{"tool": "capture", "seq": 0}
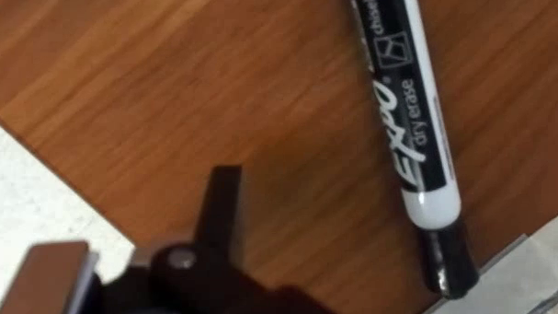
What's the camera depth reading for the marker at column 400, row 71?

approximately 18.4 cm

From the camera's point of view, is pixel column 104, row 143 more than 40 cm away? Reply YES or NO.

NO

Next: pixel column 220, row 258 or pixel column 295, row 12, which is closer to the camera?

pixel column 220, row 258

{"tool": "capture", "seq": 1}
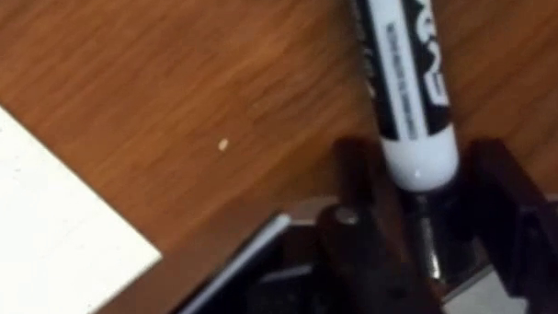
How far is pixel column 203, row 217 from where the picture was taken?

approximately 18.0 cm

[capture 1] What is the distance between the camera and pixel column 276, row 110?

approximately 16.6 cm

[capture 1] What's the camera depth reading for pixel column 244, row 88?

approximately 16.5 cm

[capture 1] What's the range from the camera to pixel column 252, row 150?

approximately 17.1 cm

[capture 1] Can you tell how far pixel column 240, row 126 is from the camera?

approximately 16.9 cm

